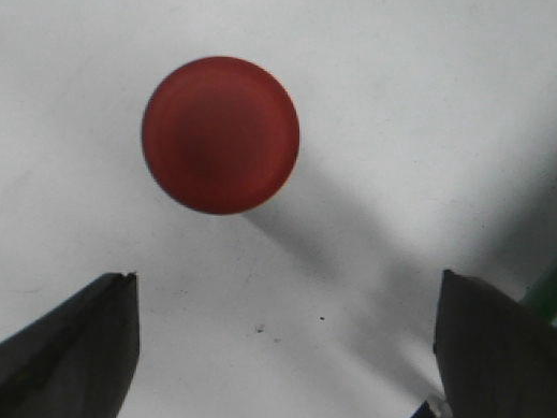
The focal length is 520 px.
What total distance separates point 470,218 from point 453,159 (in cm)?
2.5

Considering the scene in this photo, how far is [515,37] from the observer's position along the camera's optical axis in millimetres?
202

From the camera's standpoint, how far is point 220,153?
126 millimetres

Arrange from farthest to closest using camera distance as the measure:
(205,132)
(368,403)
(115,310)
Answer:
(368,403)
(205,132)
(115,310)

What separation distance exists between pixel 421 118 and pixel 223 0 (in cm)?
8.8

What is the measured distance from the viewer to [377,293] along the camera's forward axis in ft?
0.697

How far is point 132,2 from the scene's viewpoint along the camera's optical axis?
0.629ft

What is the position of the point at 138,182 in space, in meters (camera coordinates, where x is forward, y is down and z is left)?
(0.201, -0.010, 0.053)

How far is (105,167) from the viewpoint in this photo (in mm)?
199

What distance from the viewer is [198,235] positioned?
0.673ft

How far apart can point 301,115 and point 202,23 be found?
50 mm

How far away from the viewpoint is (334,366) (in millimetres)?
215

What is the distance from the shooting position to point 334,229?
0.208 metres

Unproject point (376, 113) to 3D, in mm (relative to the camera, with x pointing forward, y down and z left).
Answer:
(203, -37, -38)

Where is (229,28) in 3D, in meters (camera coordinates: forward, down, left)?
(0.195, -0.067, 0.018)

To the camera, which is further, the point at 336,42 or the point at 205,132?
the point at 336,42

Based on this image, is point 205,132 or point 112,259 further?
point 112,259

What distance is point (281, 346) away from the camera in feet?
0.699

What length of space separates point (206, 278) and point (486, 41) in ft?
0.469

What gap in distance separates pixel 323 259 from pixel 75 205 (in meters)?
0.097

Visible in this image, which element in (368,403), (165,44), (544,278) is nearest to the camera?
(544,278)

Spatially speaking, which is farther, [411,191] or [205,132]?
[411,191]

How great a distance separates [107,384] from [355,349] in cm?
13.3
